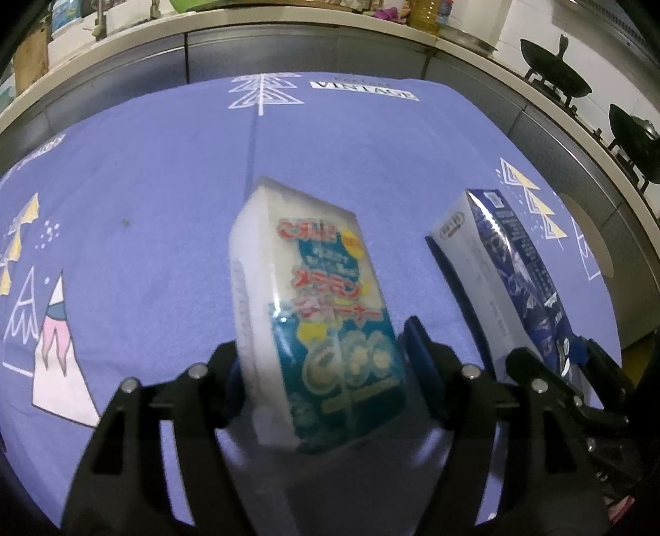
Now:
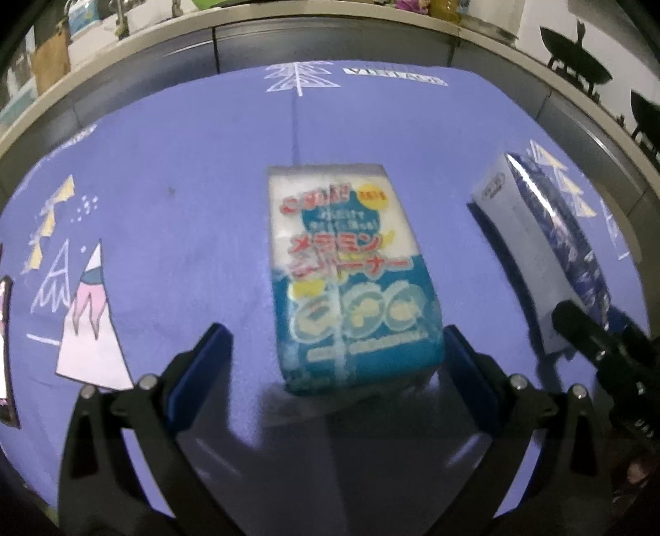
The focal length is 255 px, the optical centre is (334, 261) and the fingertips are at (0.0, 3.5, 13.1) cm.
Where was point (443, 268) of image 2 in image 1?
[402, 309]
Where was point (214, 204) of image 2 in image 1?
[168, 238]
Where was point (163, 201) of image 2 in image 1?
[119, 231]
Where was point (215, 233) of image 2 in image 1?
[169, 271]
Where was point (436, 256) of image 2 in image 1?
[396, 299]
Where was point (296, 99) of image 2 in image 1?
[257, 118]
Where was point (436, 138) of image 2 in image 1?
[400, 163]
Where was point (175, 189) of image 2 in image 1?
[131, 219]
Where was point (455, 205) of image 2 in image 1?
[413, 241]
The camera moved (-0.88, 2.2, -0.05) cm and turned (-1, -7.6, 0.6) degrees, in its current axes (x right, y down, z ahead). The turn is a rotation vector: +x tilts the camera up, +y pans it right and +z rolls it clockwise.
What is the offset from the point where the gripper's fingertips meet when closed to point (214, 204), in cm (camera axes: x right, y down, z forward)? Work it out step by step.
Same point in image 1: (168, 238)
Lens distortion: too large to triangulate
Depth ≈ 14.8 cm
Right of the camera ≈ -7.7 cm
Down from the camera ≈ -3.7 cm
Offset = (right, down, depth) − fingertips = (-7.7, -3.7, 14.8) − (0.0, 3.5, 13.1) = (-7.7, -7.2, 1.7) cm
Would the fingertips close on that exact spot? no
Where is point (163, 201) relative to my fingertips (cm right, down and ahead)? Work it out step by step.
Same point in image 1: (119, 231)
Lens distortion: too large to triangulate
Depth ≈ 14.8 cm
Right of the camera ≈ -12.1 cm
Down from the camera ≈ -4.3 cm
Offset = (right, down, depth) − fingertips = (-12.1, -4.3, 14.8) − (0.0, 3.5, 13.1) = (-12.1, -7.8, 1.7) cm
Would the fingertips close on that exact spot? no
